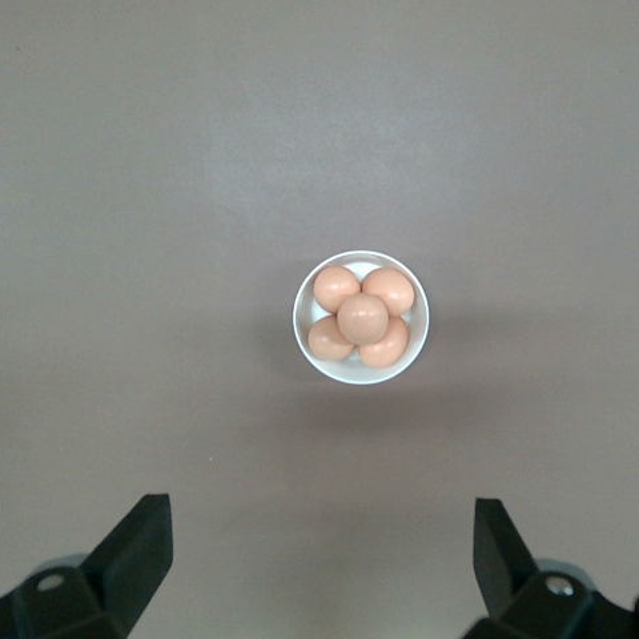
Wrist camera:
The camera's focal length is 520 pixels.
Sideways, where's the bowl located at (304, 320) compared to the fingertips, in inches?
1.5 inches left
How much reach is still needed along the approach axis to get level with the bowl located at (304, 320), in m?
0.312 metres
